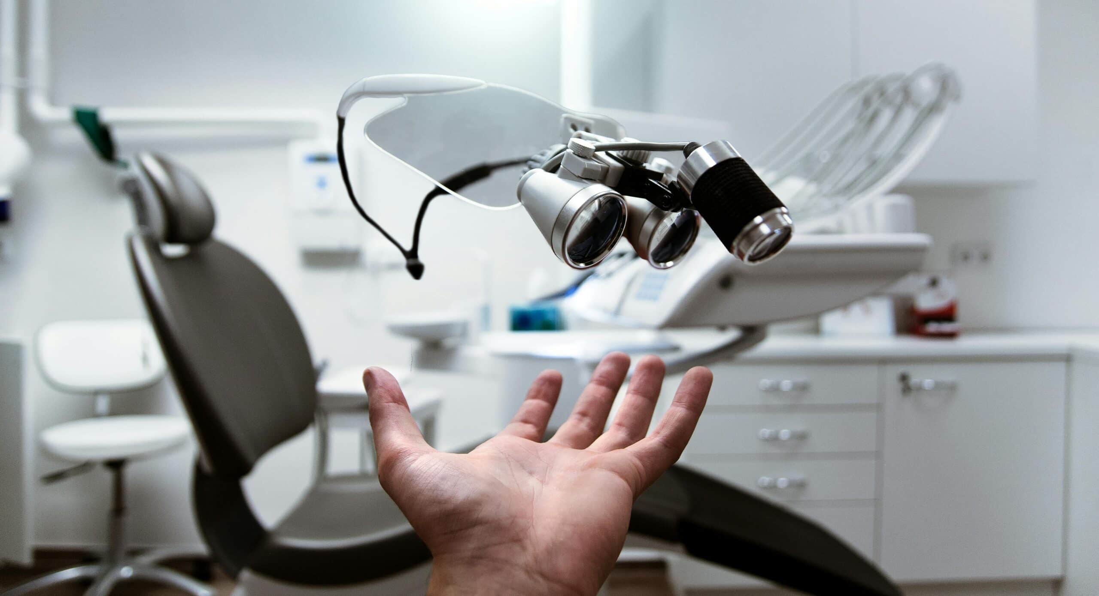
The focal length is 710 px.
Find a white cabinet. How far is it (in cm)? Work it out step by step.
Location: (973, 470)
Opposite edges: (960, 577), (986, 362)
Apparent span = sqrt((986 - 960)^2 + (577 - 362)^2) = 217 px
True span ≈ 71.0 cm
Distance from the camera = focal length * true span / apparent span = 710 * 71.0 / 217 = 232.3 cm
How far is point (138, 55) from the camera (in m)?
0.707
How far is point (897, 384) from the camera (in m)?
2.436
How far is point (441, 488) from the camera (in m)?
0.611
